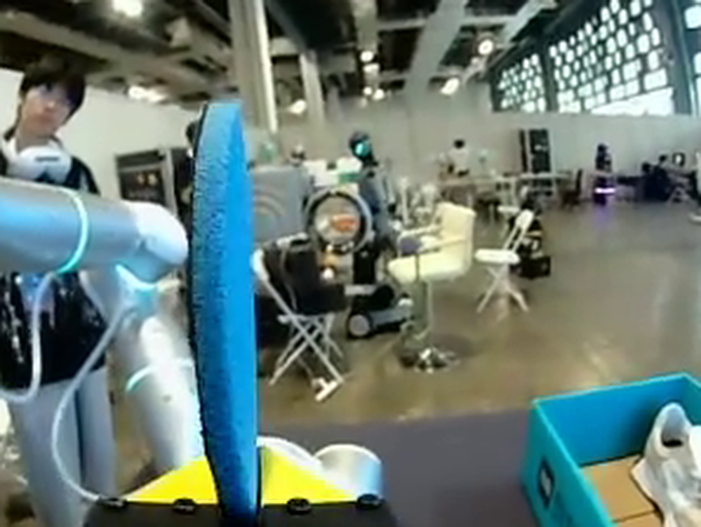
The Euclidean distance from the surface at (608, 182) to the surface at (643, 344) measures 16 feet.
In this photo, of the surface at (643, 344) and the surface at (504, 15), the more distant one is the surface at (504, 15).
As far as I can tell, the surface at (358, 314) is 12 feet from the camera.
As far as I can tell, the surface at (161, 429) is 2 feet from the camera.
The surface at (608, 182) appears at a camera distance of 23 feet.
The real-world distance between the surface at (504, 15) and the surface at (175, 88) is approximately 17 feet.
Checking the surface at (175, 88) against the surface at (361, 147), the one with less depth is the surface at (361, 147).
